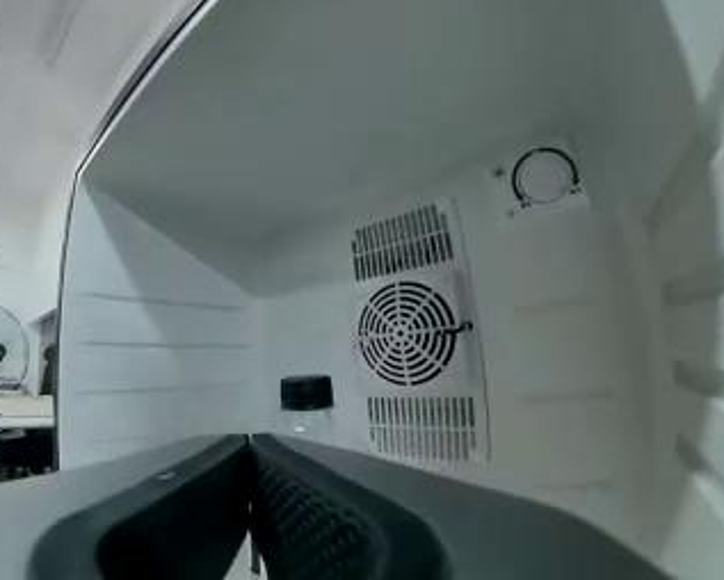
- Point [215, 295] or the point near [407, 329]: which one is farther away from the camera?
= point [215, 295]
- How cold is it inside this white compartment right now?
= Can't tell from the photo
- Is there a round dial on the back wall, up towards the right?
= Yes, there is
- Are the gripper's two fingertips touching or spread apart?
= Touching, or very nearly
